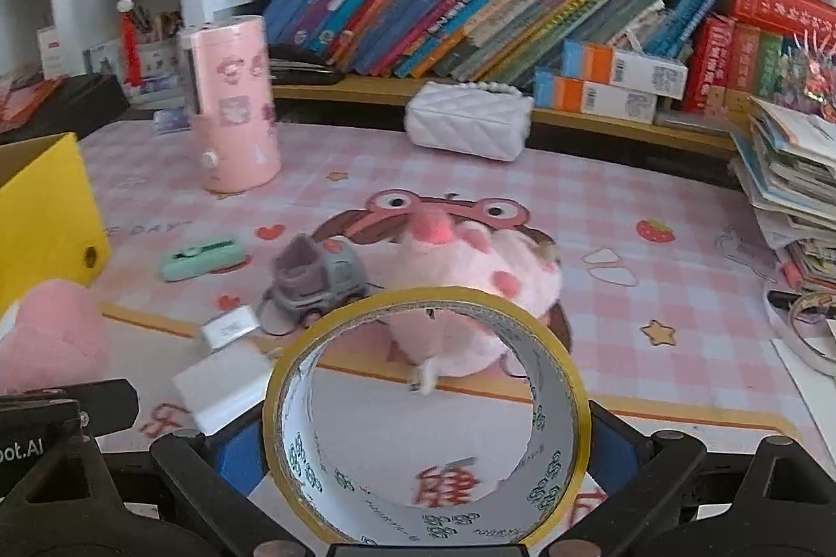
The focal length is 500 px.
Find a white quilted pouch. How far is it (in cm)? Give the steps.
Pixel: (464, 118)
Edge pixels: (407, 105), (529, 128)
Size in the image = √((529 - 407)² + (128 - 105)²) = 124 px
True size ≈ 12.6 cm
Distance = focal length · true size / size in the image = 500 · 12.6 / 124 = 50.8 cm
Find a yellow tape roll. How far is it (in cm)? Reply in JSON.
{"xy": [337, 506], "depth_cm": 12.4}
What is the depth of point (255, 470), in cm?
10.9
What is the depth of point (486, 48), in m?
0.582
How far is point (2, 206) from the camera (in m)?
0.235
